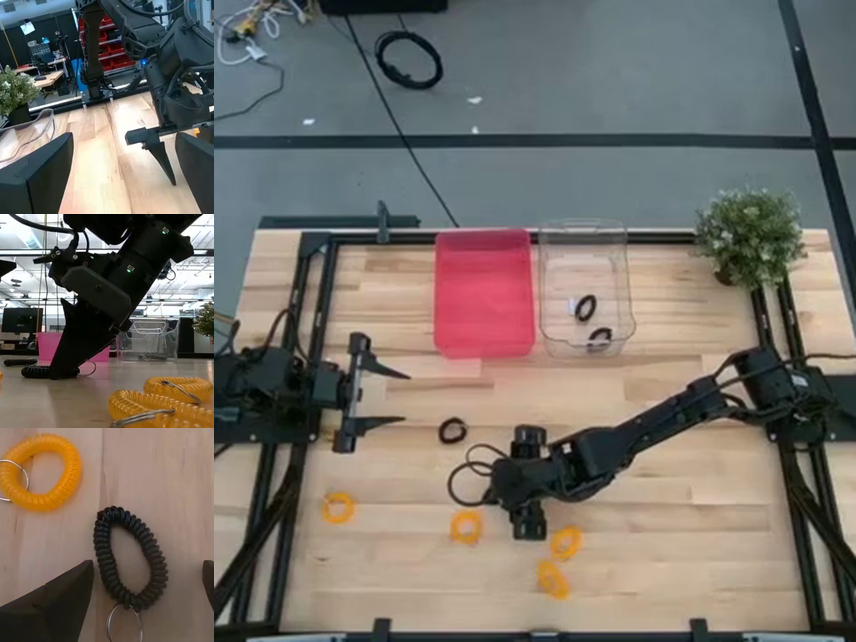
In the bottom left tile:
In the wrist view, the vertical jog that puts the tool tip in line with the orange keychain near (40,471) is 51mm up.
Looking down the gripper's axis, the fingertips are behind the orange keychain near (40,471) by 31mm.
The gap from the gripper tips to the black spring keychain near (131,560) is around 12mm.
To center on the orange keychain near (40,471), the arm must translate left.
